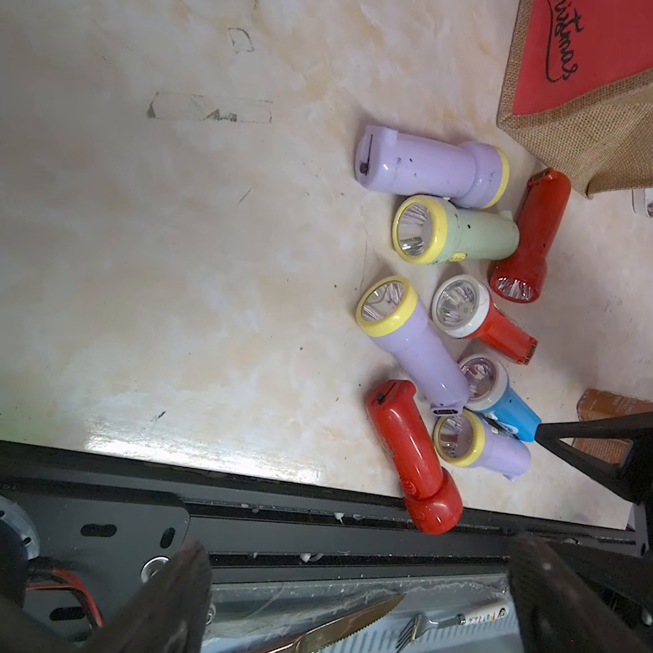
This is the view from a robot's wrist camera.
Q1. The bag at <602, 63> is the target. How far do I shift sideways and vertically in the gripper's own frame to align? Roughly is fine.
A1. Right 188 millimeters; up 130 millimeters

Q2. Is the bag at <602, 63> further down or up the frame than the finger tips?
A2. Up

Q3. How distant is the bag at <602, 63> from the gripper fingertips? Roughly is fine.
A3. 375 millimeters

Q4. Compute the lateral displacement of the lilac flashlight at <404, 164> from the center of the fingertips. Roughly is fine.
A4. Right 32 millimeters

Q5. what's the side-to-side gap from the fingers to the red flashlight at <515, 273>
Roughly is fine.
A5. Right 141 millimeters

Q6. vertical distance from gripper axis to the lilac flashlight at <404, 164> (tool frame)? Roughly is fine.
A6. Up 68 millimeters

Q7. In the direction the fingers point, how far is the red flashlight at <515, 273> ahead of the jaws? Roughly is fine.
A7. 278 millimeters

